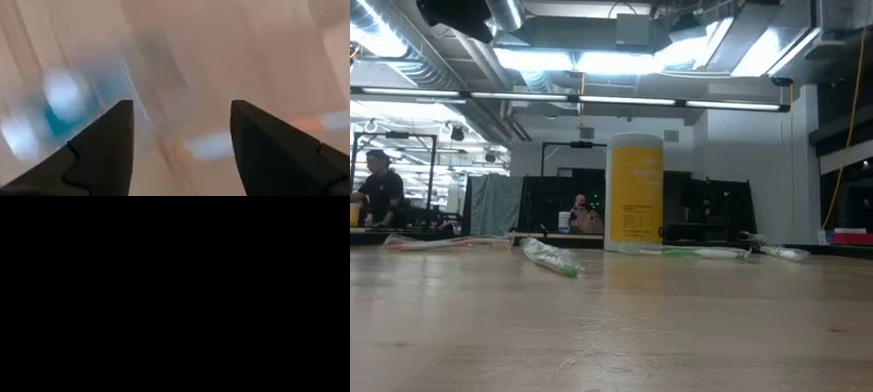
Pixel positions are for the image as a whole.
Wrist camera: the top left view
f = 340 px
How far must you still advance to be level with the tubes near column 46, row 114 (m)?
0.184 m.
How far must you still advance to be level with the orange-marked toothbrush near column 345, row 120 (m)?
0.137 m.
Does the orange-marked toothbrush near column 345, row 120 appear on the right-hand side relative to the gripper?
Yes.
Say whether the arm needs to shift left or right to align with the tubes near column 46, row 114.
Left.
